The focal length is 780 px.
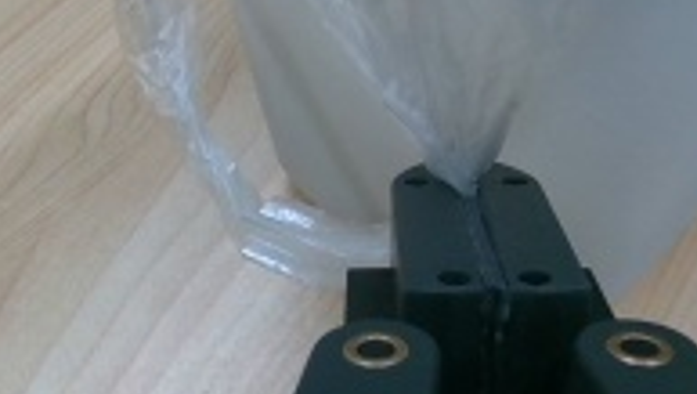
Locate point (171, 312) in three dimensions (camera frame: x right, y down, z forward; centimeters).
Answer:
(-4.4, 2.9, 19.7)

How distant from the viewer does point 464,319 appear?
0.277ft

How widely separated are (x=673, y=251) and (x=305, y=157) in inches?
3.77

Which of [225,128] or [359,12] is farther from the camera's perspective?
[225,128]

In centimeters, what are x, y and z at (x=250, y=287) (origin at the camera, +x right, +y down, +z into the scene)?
(-2.4, 2.3, 19.9)

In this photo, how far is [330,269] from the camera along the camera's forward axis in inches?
7.71

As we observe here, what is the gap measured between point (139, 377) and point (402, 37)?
11.0 cm

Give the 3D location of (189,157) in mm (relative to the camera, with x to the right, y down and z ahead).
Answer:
(-45, -11, 225)

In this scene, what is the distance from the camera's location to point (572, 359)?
0.077 meters

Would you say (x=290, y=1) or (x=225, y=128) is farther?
(x=225, y=128)

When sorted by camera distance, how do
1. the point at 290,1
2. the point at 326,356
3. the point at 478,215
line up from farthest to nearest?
the point at 290,1 → the point at 478,215 → the point at 326,356

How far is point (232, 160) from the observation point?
22.3 centimetres

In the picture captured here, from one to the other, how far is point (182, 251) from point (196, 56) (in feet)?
0.226

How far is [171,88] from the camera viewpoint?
0.782 ft

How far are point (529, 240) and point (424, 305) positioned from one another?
17 millimetres

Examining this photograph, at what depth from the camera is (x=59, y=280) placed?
206mm

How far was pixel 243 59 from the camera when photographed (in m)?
0.251

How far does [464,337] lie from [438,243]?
0.015 meters

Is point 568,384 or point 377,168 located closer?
point 568,384

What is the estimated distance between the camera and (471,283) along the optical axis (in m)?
0.086

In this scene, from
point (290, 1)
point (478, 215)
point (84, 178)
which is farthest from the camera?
point (84, 178)

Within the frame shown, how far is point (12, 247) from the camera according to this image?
21.4 cm

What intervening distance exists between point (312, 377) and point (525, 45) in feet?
0.214
